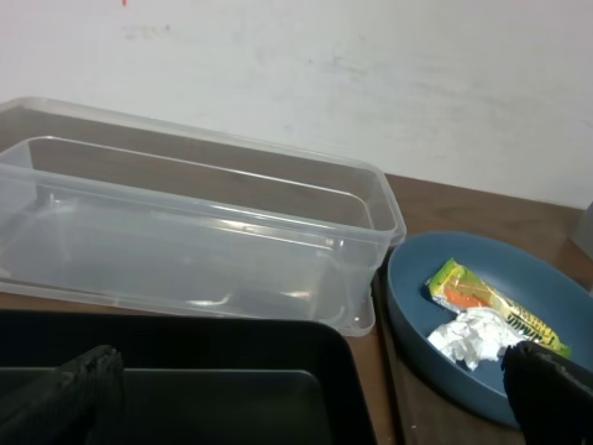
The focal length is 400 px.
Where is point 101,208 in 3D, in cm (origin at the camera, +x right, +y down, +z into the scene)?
(-12.5, -0.9, 26.2)

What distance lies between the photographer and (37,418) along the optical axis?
70 millimetres

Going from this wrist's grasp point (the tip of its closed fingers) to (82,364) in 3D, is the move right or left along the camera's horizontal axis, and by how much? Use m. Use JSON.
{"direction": "left", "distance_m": 0.047}

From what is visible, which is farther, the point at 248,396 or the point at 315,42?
the point at 315,42

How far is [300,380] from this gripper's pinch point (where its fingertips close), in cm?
19.9

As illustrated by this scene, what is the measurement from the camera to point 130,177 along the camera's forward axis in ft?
1.289

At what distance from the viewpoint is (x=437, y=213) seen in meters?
0.537

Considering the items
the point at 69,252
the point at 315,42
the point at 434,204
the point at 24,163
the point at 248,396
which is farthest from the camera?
the point at 434,204

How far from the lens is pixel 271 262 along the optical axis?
0.938ft

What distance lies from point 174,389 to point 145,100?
42.4 cm

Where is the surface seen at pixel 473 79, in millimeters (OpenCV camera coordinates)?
(245, -197, 542)

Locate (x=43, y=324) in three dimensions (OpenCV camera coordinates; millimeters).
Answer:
(-151, 61, 243)

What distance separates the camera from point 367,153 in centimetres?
59.7

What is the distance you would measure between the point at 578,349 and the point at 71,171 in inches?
18.74

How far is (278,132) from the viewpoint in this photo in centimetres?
57.9

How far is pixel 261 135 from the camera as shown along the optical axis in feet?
1.903

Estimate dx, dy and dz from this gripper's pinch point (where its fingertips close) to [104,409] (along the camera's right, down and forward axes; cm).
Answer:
(-4.6, 0.9, -0.3)

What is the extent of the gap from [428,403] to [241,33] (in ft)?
1.524

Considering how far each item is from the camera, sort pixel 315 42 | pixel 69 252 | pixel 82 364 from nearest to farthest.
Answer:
pixel 82 364, pixel 69 252, pixel 315 42

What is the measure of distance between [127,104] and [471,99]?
1.568ft

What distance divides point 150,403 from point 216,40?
436mm

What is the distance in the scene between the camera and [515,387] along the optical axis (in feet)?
0.298

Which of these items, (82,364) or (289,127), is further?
(289,127)

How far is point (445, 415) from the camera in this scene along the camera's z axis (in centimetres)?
27.5

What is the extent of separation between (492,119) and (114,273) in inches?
21.04

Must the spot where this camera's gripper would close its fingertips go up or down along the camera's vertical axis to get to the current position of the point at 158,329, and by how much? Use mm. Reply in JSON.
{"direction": "down", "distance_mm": 33}
